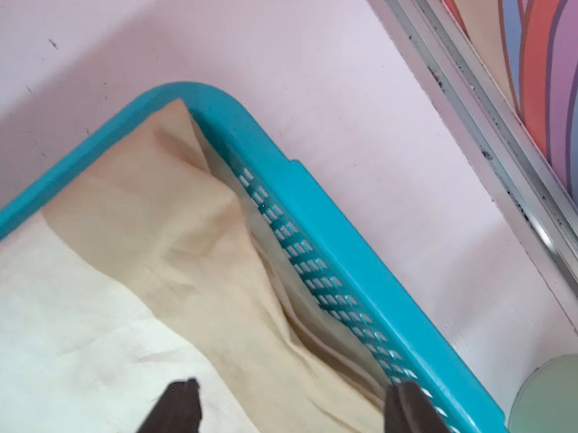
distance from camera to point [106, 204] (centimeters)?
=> Approx. 18.1 cm.
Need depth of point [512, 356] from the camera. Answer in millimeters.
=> Approx. 300 mm.
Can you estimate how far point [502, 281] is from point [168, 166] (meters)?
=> Approx. 0.244 m.
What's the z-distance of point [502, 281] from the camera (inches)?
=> Approx. 11.8 in.
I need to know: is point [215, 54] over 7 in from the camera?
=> Yes.
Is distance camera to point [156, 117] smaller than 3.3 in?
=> No.
